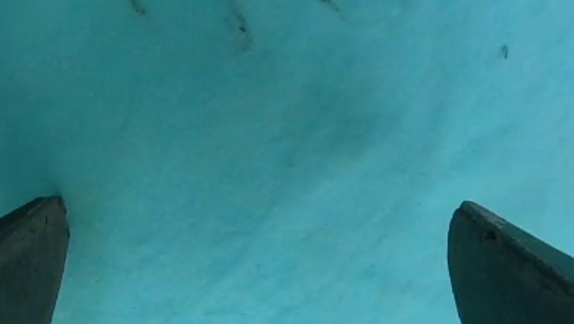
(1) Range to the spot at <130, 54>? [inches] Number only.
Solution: 5.6
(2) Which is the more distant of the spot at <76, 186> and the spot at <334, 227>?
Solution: spot at <334, 227>
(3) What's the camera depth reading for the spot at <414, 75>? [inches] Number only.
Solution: 6.8
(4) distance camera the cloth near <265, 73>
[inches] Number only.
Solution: 6.2
